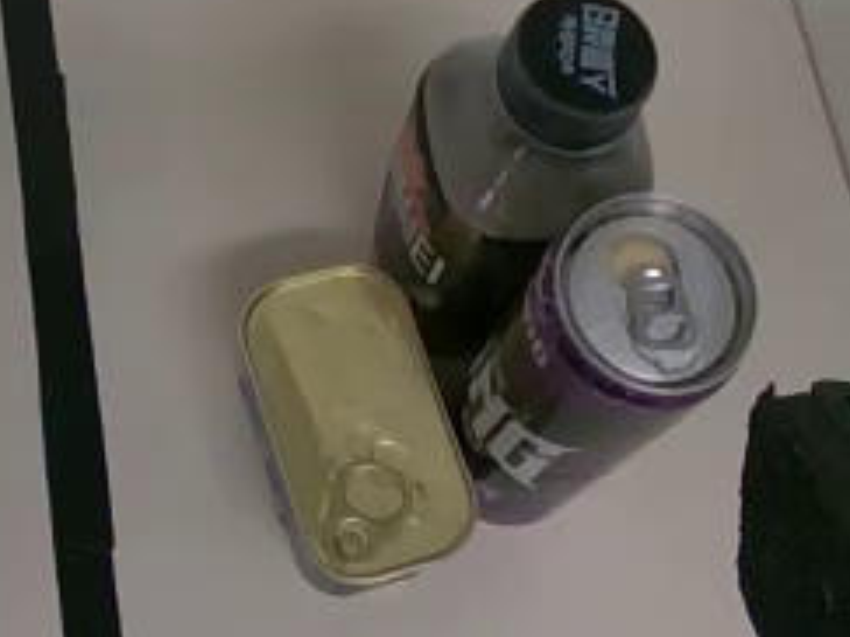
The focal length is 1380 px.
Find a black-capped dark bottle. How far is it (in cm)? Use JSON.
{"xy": [480, 201], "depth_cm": 38.3}
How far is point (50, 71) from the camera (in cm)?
51.1
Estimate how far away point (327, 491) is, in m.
0.426
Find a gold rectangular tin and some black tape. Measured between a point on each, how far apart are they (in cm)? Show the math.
Gold rectangular tin: pixel (358, 418), depth ≈ 43.5 cm
Black tape: pixel (68, 344), depth ≈ 47.7 cm
Difference in the image plane ≈ 10.4 cm
Depth difference = 47.7 - 43.5 = 4.2 cm
Distance = √(difference in the image plane² + depth difference²) = √(10.4² + 4.2²) = 11.2 cm
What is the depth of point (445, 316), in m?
0.436
